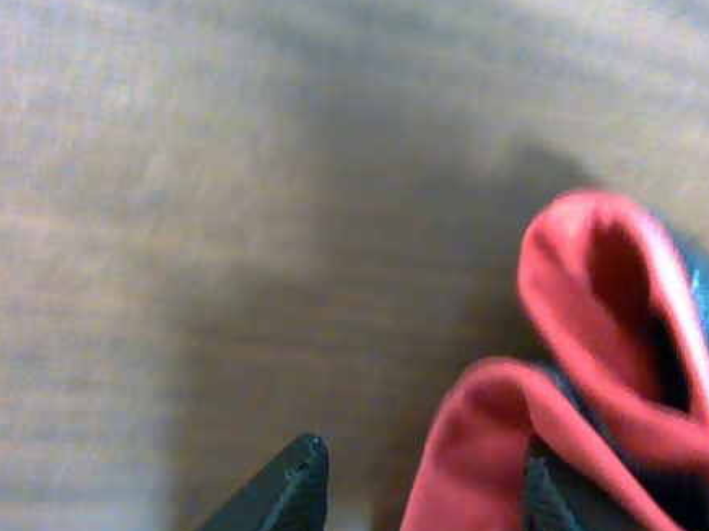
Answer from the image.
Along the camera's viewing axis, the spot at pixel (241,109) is 14 centimetres out.
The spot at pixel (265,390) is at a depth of 12 centimetres.
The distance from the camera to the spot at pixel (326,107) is 14 centimetres.
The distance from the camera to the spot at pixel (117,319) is 12 centimetres.
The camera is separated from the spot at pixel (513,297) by 13 centimetres.
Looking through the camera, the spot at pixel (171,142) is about 13 centimetres away.
